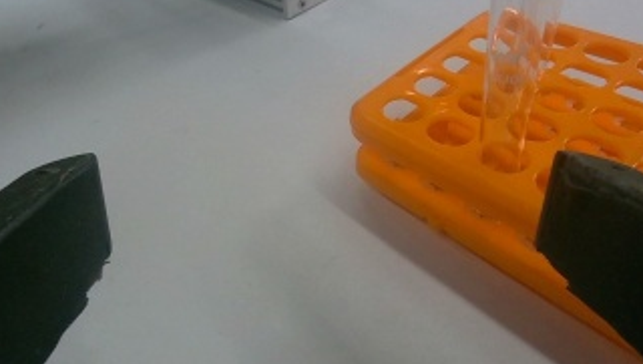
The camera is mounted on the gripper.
1. Can you tell me which is farther away, the spot at <69, 278> or the spot at <637, 123>?
the spot at <637, 123>
2. I'd like the distance from the camera to the spot at <607, 145>. In centimeters, please.
16.6 centimetres
3. So how far away from us is the orange rack located at <457, 141> in this picture in centimeters?
17.8 centimetres
4. Quick one: depth of the spot at <346, 135> in centimeters?
25.1 centimetres
5. Calculate the distance from the spot at <236, 362> to the orange rack located at <457, 141>. In centimeters, please.
12.1 centimetres
6. Depth reading at the spot at <236, 362> in centimeters?
16.5 centimetres
7. So how far away from us is the spot at <613, 91> in this picture in centimeters?
18.7 centimetres
8. How much distance separates the camera from the spot at <414, 173> in centimeters?
17.9 centimetres
